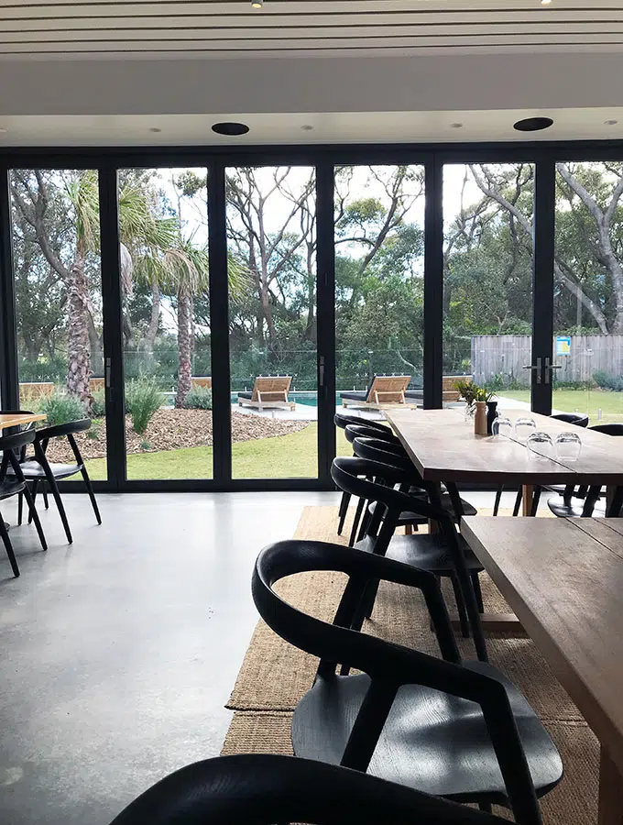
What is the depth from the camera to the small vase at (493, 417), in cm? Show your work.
Opposite edges: (492, 400), (492, 434)
Real size across the view ≈ 18.8 cm
Size in pixels = 434 - 400 = 34 px
Focal length ≈ 690 px
Distance from the camera = focal length · real size / size in pixels = 690 · 18.8 / 34 = 381.5 cm
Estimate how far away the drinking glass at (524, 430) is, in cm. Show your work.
Opposite edges: (524, 417), (524, 443)
Real size across the view ≈ 13.9 cm
Size in pixels = 443 - 417 = 26 px
Distance from the camera = focal length · real size / size in pixels = 690 · 13.9 / 26 = 368.9 cm
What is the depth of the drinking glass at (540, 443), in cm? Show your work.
Opposite edges: (540, 431), (540, 456)
Real size across the view ≈ 11.5 cm
Size in pixels = 456 - 431 = 25 px
Distance from the camera = focal length · real size / size in pixels = 690 · 11.5 / 25 = 317.4 cm
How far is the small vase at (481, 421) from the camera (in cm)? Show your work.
Opposite edges: (481, 401), (480, 436)
Real size across the view ≈ 19.3 cm
Size in pixels = √((481 - 480)² + (436 - 401)²) = 35 px
Distance from the camera = focal length · real size / size in pixels = 690 · 19.3 / 35 = 380.5 cm
